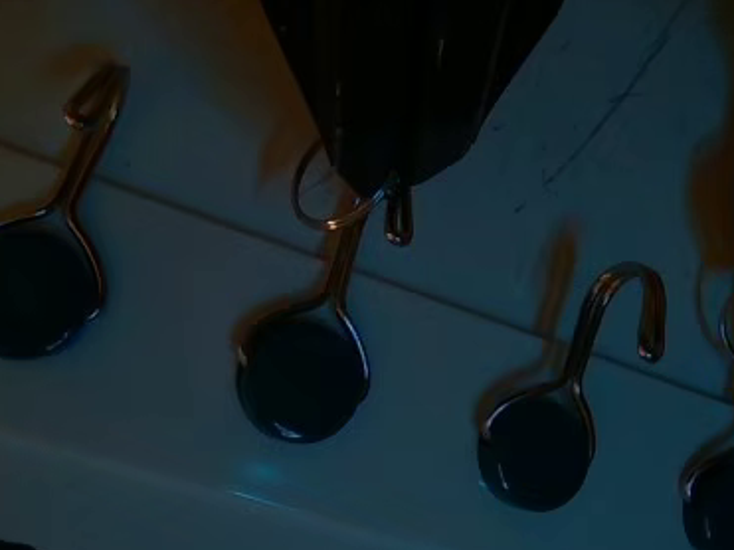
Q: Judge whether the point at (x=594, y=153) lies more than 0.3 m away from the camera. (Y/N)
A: N
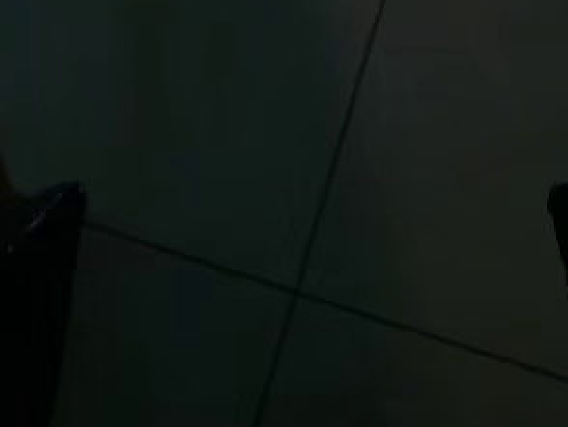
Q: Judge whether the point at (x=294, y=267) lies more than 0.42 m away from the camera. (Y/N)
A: Y
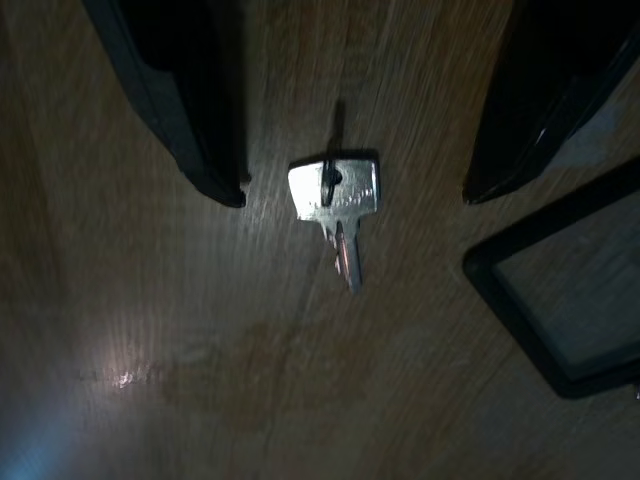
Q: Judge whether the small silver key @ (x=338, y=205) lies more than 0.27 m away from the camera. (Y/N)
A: N
